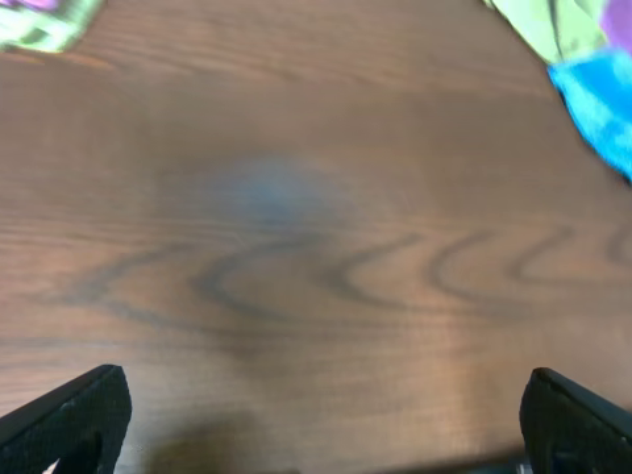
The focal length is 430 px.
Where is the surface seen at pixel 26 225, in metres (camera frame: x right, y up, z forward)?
(-0.228, 0.009, 0.338)

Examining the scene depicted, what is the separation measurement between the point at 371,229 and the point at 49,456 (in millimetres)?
357

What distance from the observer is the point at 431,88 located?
498mm

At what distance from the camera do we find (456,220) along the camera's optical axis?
439mm

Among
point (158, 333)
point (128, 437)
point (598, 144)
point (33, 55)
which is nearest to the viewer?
point (128, 437)

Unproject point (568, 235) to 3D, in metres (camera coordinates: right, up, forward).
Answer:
(0.280, 0.002, 0.468)

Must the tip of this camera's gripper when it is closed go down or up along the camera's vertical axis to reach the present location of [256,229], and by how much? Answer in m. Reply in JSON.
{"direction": "up", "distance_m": 0.040}

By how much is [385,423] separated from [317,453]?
6.1 cm

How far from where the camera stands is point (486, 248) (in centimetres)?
43.6

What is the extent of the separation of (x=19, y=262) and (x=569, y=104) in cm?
62.1

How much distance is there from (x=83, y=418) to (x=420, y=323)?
0.343 meters

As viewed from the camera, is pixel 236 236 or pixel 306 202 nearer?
pixel 236 236

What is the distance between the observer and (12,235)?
33.2 centimetres

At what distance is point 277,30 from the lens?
472 mm

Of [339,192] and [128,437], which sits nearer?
[128,437]

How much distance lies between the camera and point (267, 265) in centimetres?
37.4

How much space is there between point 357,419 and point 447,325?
4.72 inches

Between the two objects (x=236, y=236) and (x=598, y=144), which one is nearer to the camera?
(x=236, y=236)

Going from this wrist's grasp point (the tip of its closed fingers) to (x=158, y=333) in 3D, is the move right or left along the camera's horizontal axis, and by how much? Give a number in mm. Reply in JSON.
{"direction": "left", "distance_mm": 123}

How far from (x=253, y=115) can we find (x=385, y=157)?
0.141 metres

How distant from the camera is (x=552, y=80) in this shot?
21.80 inches

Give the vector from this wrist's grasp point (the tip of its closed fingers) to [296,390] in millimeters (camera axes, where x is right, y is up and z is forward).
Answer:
(-16, -89, 248)

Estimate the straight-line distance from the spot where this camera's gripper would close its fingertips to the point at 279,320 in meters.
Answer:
0.268

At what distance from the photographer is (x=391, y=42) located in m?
0.509

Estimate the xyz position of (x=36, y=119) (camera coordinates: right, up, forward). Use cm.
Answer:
(-24.2, 10.2, 37.0)

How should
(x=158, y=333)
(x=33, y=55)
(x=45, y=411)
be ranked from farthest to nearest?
(x=33, y=55)
(x=158, y=333)
(x=45, y=411)

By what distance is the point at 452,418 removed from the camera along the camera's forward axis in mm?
365
